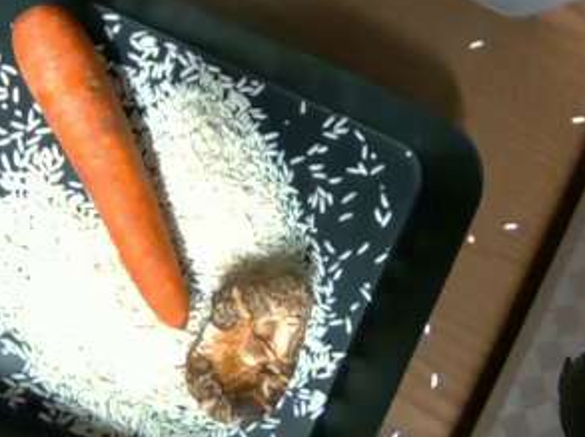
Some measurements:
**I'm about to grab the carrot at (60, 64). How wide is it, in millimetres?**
23 millimetres

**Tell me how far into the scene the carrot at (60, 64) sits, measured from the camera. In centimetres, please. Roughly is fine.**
24 centimetres

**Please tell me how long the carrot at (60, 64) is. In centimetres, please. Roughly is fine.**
13 centimetres

